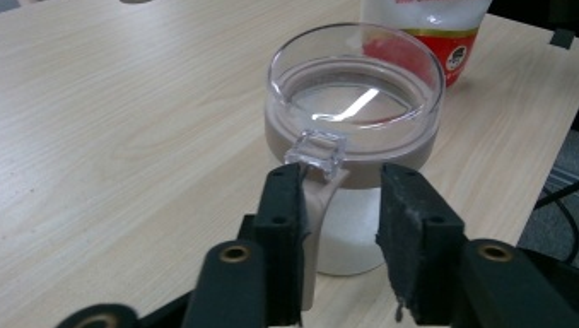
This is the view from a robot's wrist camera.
Q: depth of the spot at (465,5)
Give it in metres.
A: 0.275
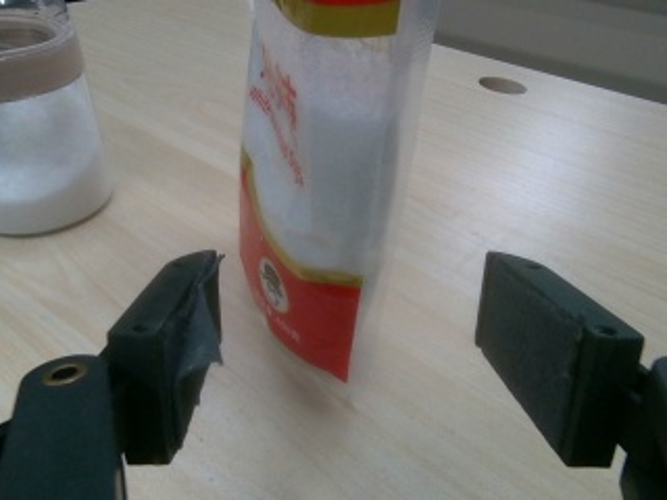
Q: depth of the spot at (46,73)
Give it in metres.
A: 0.197
